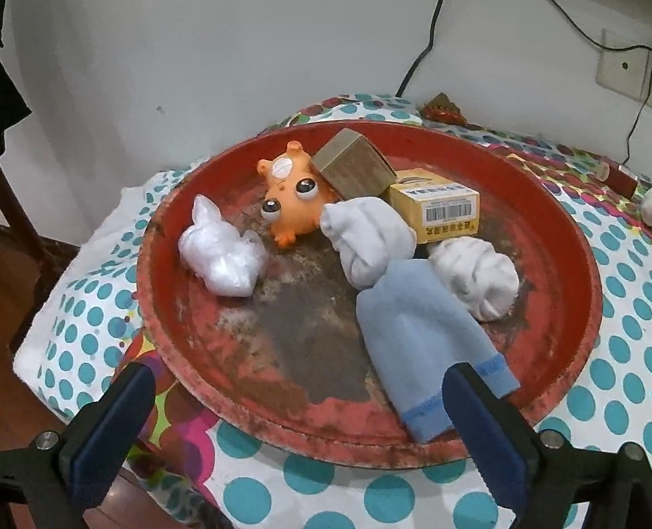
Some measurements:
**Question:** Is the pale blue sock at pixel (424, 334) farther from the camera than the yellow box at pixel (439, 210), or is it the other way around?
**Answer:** yellow box

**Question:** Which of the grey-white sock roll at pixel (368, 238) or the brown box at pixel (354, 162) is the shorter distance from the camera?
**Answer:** grey-white sock roll

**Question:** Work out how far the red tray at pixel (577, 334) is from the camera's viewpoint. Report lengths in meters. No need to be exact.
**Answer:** 0.17

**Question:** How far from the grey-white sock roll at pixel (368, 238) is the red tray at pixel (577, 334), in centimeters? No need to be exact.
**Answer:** 14

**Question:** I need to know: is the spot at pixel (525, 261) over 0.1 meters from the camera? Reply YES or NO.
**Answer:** YES

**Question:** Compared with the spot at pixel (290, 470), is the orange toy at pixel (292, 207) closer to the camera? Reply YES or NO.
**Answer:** NO

